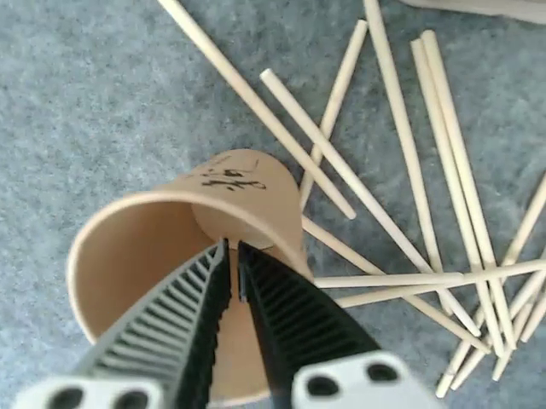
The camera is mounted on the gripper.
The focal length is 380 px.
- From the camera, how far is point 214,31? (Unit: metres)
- 0.170 metres
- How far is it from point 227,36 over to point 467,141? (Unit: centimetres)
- 12.5 centimetres
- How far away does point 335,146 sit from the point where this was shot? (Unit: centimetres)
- 19.0 centimetres
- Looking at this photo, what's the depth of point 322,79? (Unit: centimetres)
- 17.8 centimetres
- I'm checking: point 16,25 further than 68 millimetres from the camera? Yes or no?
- yes
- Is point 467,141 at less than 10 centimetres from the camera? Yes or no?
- no
